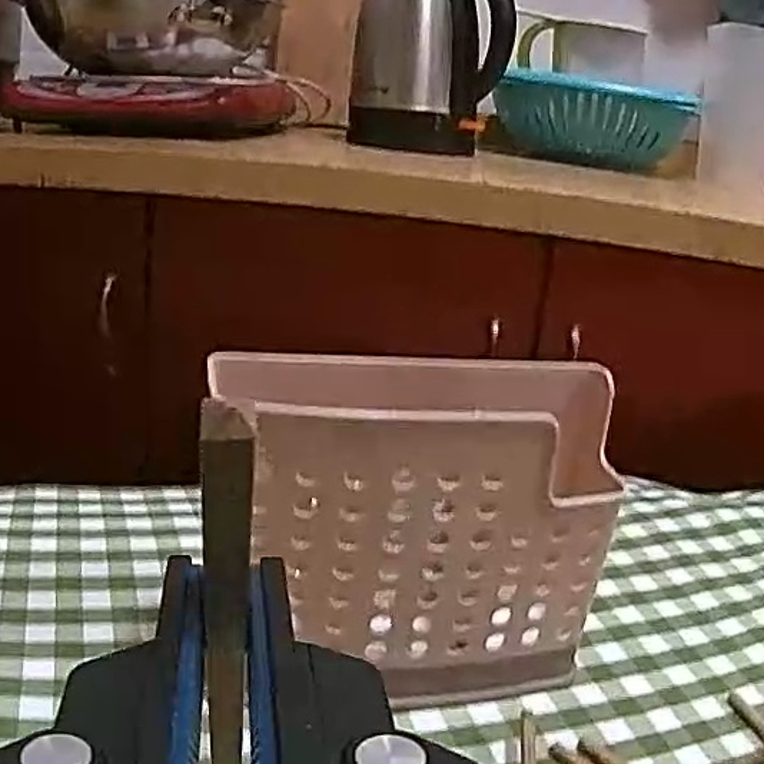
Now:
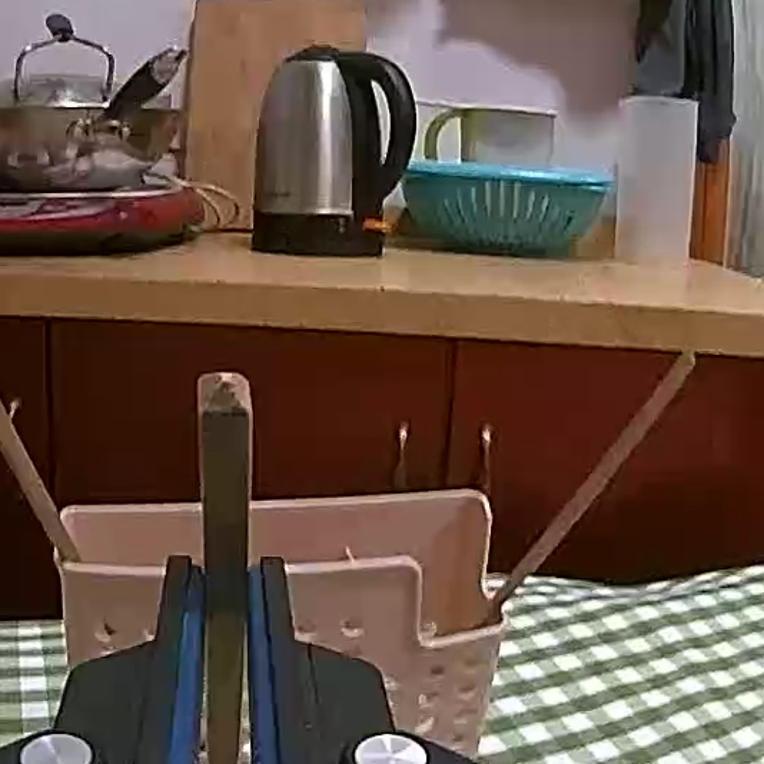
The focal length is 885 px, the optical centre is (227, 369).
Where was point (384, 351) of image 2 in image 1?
[481, 244]
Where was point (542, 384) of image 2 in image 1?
[632, 288]
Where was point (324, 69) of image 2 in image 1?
out of view
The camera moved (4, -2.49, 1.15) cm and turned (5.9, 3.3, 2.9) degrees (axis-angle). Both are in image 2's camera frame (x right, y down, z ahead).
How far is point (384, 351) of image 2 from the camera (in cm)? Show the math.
In image 1: (481, 244)
Lens distortion: too large to triangulate
Depth by eye ≈ 75.4 cm
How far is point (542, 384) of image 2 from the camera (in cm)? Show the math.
In image 1: (632, 288)
Lens distortion: too large to triangulate
Depth by eye ≈ 73.7 cm
